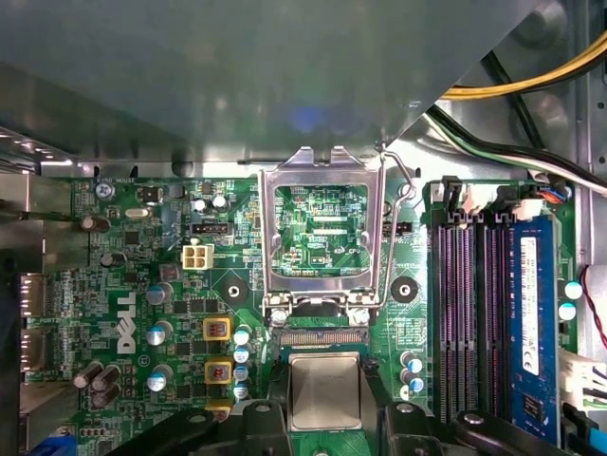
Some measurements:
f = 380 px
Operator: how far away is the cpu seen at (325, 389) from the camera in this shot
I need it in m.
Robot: 0.156 metres.
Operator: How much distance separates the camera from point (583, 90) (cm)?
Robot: 18.2 centimetres.
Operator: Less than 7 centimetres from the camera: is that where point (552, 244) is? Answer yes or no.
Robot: No.
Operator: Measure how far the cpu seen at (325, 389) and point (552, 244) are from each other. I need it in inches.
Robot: 4.1 inches.
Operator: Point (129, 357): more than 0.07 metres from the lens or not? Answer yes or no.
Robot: Yes.
